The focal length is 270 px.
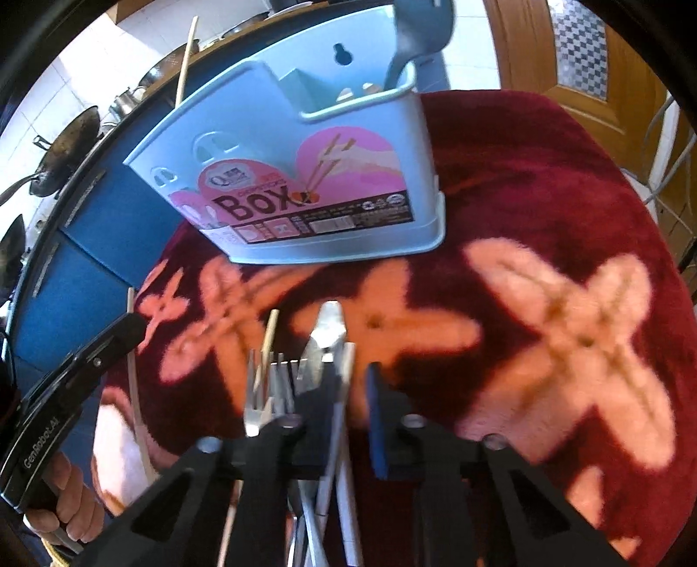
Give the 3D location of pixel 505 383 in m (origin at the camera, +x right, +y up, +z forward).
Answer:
(0.071, -0.036, 0.103)

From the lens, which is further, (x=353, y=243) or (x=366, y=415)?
(x=353, y=243)

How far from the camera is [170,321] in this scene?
0.218m

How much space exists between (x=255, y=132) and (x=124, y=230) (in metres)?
0.600

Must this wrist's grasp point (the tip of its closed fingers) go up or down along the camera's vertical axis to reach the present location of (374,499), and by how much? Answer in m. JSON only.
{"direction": "down", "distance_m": 0.053}

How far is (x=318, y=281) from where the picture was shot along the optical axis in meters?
0.174

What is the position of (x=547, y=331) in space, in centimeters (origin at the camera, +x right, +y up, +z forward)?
(9.9, -1.4, 10.6)

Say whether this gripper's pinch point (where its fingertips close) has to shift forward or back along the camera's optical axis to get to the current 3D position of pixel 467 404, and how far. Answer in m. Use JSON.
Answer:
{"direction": "back", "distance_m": 0.024}

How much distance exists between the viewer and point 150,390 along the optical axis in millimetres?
183

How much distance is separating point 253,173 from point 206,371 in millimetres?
137

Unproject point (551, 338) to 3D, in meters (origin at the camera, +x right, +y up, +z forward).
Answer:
(0.100, -0.017, 0.104)

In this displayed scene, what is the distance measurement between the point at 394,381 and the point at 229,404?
105 millimetres

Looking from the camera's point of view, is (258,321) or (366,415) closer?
(366,415)

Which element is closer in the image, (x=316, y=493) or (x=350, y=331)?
(x=316, y=493)

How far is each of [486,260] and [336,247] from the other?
0.095 metres

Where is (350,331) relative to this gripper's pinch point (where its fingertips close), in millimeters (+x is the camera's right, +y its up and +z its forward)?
(0, 21, 15)

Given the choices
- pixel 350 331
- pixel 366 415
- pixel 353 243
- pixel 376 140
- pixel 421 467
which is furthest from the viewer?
pixel 353 243

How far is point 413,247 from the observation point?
0.537 feet

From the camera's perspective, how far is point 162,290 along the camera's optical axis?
9.99 inches

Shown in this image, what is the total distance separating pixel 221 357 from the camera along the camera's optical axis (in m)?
0.170

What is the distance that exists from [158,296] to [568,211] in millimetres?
395

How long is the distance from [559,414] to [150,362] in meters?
0.306

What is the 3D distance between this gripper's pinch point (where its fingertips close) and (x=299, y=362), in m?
0.028

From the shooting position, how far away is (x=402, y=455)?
2.69 inches

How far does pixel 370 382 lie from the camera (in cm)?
10.7

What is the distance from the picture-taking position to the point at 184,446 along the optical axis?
14.5 centimetres

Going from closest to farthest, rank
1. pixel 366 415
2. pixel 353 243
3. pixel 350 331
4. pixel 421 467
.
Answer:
1. pixel 421 467
2. pixel 366 415
3. pixel 350 331
4. pixel 353 243
